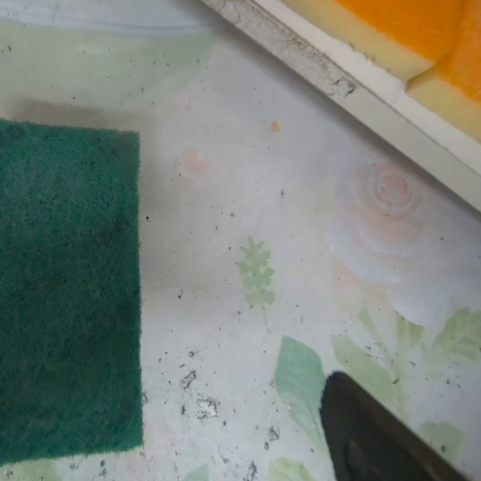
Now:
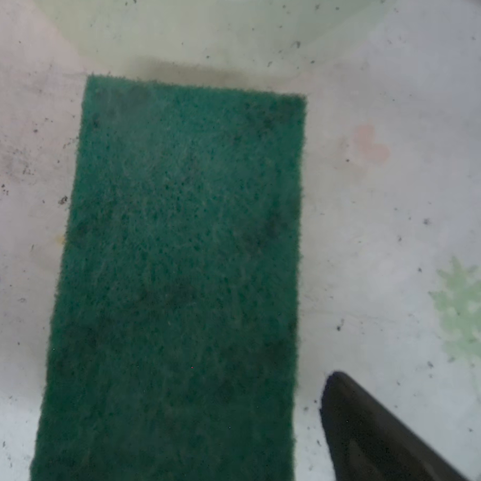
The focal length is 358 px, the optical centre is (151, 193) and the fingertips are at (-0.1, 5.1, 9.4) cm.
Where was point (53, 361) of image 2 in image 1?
out of view
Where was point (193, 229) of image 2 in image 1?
[63, 231]
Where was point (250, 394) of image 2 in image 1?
[108, 343]
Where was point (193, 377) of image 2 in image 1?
[67, 339]
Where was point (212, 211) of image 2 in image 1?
[76, 217]
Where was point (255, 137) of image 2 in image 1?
[105, 162]
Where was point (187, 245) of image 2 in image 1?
[59, 243]
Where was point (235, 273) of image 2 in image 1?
[95, 260]
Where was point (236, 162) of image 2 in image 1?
[92, 181]
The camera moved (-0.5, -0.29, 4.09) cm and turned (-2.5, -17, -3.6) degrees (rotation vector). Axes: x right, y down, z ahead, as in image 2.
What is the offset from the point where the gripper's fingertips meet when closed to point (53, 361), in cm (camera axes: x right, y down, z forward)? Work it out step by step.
Same point in image 1: out of view, so can't triangulate
Depth ≈ 9.8 cm
Right of the camera ≈ -2.7 cm
Down from the camera ≈ 4.3 cm
Offset = (right, down, depth) - fingertips = (-2.7, 4.3, 9.8) - (-0.1, 5.1, 9.4) = (-2.6, -0.8, 0.4) cm
Between the fingers? maybe
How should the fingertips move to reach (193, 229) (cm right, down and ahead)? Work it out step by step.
Same point in image 1: (63, 231)
Lens distortion: small
Without the rotation = (63, 231) rotated by (2.5, 17, 3.6) degrees = (169, 212)
Disparity in x = 169 - 193 = -24 px
Pixels from centre = 169 - 151 = 18 px
Depth = (focal length * move right - pixels from centre * move ahead) / disparity = (358 * (-0.5) - 18 * 4.09) / (-24) = (-179 - 73.62) / (-24) = -252.62 / (-24) = 10.5 cm
Right of the camera = (x - centre x) * depth / focal length = (193 - 151) * 10.5 / 358 = 1.2 cm
Down from the camera = (y - centre y) * depth / focal length = (229 - 193) * 10.5 / 358 = 1.1 cm
Offset = (right, down, depth) - fingertips = (1.2, 1.1, 10.5) - (-0.1, 5.1, 9.4) = (1.3, -4.0, 1.1) cm
Between the fingers? no
